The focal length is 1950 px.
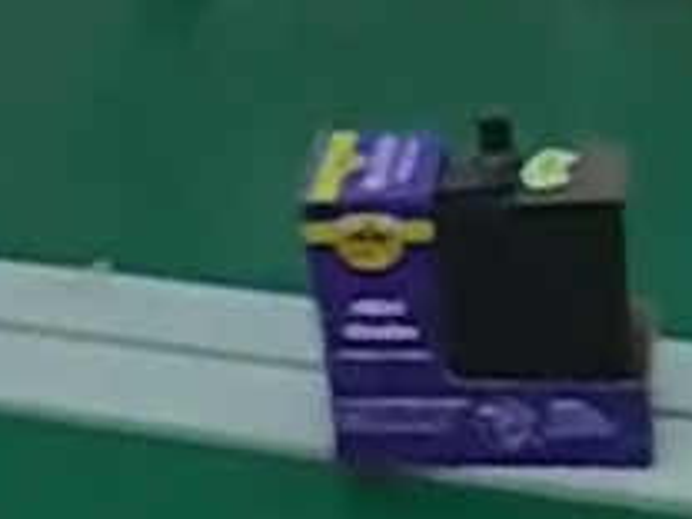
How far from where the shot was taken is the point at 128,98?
166.6 cm

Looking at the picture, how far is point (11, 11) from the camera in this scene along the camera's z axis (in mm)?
1470

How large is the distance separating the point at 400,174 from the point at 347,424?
0.277ft

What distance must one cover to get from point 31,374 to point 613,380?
0.238 m

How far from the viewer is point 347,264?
0.597 m

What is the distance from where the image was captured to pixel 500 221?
1.940 feet

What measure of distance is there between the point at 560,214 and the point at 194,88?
1061 mm

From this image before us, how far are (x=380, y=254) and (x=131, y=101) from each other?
3.623ft

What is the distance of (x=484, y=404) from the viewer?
0.608 m

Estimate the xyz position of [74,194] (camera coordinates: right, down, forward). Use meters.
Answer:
(-0.256, -0.061, 1.875)

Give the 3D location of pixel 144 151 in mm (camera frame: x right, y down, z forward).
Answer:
(-180, -97, 1771)

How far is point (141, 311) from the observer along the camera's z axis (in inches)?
28.84

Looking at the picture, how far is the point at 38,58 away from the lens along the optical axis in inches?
62.05

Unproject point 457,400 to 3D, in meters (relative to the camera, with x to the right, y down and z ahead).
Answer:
(0.035, 0.044, 0.607)

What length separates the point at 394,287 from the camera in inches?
23.39

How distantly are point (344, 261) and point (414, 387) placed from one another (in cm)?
4.6

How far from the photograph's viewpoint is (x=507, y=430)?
0.614m
